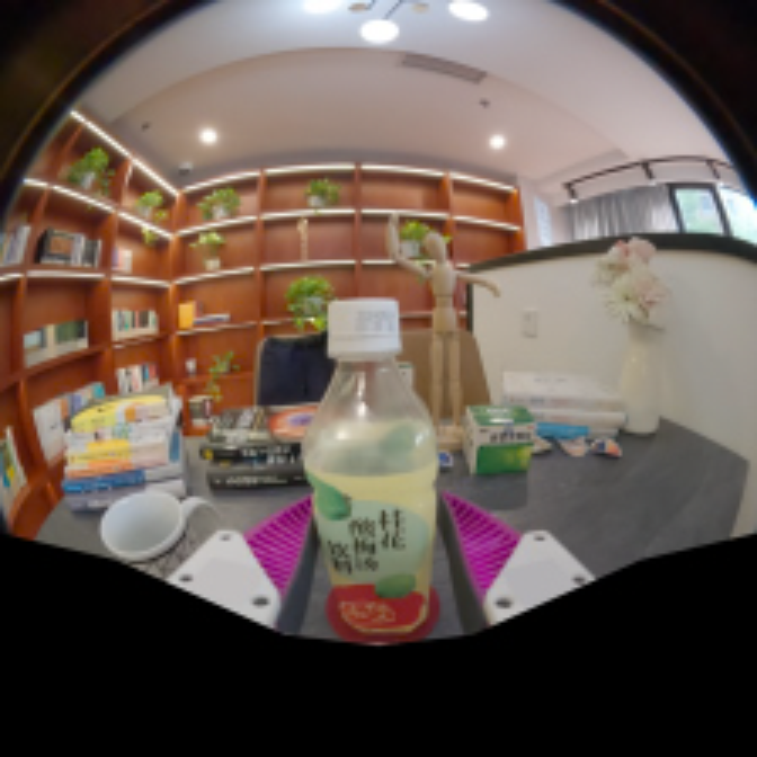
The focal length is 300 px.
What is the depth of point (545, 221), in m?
2.29
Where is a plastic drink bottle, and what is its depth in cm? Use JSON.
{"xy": [373, 464], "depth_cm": 9.9}
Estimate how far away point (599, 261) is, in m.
0.42
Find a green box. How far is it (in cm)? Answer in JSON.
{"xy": [495, 441], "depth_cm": 34.3}
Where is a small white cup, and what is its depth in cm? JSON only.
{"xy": [160, 525], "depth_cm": 15.4}
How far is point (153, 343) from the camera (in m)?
2.02
